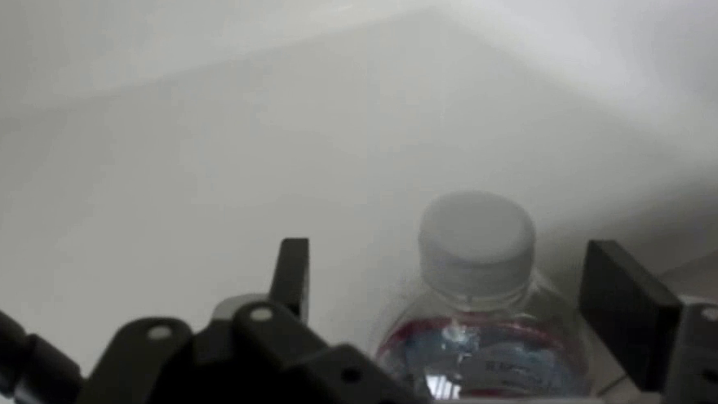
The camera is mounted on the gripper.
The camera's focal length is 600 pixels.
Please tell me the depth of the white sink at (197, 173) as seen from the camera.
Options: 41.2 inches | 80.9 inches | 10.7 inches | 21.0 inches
10.7 inches
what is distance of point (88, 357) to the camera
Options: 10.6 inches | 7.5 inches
7.5 inches
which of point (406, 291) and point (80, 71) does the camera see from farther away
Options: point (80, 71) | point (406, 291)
point (80, 71)
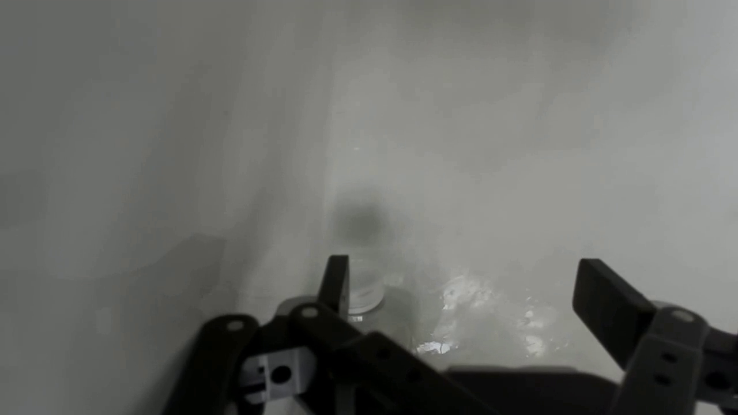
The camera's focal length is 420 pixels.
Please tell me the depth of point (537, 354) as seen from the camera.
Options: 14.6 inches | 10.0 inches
10.0 inches
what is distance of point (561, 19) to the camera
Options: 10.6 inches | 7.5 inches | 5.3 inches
7.5 inches
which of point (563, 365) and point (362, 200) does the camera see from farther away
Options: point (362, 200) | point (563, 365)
point (362, 200)
